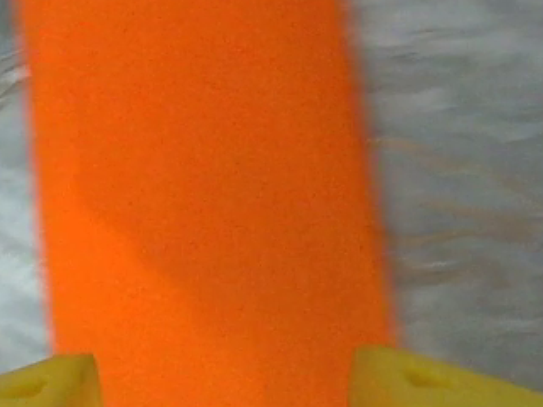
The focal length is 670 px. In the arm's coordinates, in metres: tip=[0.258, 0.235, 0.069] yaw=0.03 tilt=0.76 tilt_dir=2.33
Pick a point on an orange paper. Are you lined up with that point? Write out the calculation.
Orange paper: pixel (212, 231)
Where the gripper would land if lowered vertically: (359, 319)
Gap right in the image ≈ -0.035 m
Gap up in the image ≈ 0.017 m
Image right, in the arm's axes = (cos(yaw), sin(yaw)) = (cos(0.03), sin(0.03)) = (1.000, 0.030)
Image up, in the arm's axes = (-sin(yaw), cos(yaw)) = (-0.030, 1.000)
Move = gap right × image right + gap up × image up = -0.035 × (1.000, 0.030) + 0.017 × (-0.030, 1.000) = (-0.036, 0.016) m
New position = tip + move = (0.258, 0.235) + (-0.036, 0.016) = (0.222, 0.251) m
Length of the move = √((-0.036)² + 0.016²) = 0.039 m
Lined up (within 0.02 m)? 0.039 ≥ 0.02, so no
